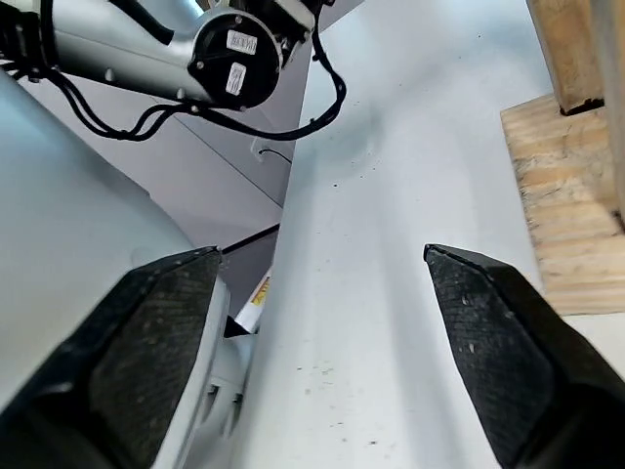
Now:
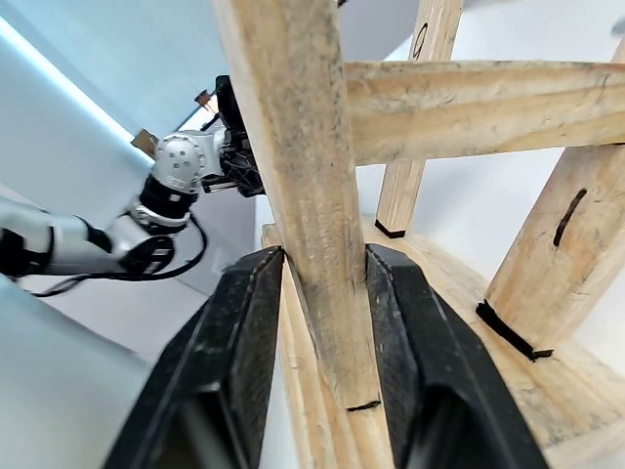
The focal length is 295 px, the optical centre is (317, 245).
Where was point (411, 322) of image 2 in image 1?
on the gripper
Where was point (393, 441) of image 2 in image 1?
on the gripper
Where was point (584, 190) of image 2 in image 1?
out of view
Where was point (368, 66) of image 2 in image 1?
out of view
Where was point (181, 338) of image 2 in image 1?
on the gripper
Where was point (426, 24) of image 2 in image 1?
out of view
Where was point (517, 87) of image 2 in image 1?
out of view
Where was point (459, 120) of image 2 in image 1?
out of view
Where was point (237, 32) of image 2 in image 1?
moved
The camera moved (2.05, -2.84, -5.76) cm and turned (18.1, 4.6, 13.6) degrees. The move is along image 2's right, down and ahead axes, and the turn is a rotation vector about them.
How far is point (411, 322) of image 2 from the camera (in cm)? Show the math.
Match in image 1: it moves with the camera, so can't triangulate
Estimated depth ≈ 6.1 cm
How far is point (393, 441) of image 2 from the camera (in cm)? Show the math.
Match in image 1: it moves with the camera, so can't triangulate
Estimated depth ≈ 6.7 cm
